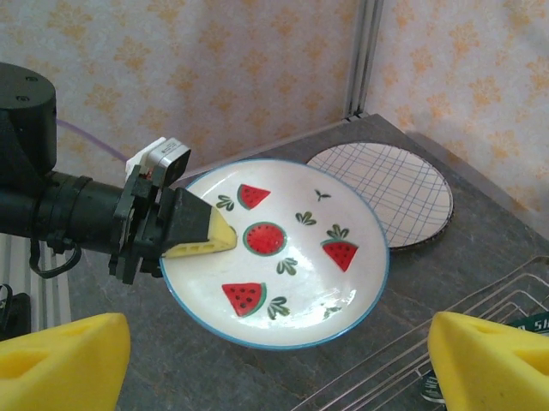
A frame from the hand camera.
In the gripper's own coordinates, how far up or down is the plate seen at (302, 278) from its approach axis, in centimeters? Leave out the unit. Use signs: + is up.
-11.5
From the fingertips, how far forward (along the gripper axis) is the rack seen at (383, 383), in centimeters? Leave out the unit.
19.5
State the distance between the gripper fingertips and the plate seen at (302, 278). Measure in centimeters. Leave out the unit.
20.2
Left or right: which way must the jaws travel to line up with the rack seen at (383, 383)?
right
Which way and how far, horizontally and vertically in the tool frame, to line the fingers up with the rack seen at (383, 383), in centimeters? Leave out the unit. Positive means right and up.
(12.6, -29.6)
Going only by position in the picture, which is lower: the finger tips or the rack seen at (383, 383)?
the rack seen at (383, 383)
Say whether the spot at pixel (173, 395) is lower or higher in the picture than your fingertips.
lower
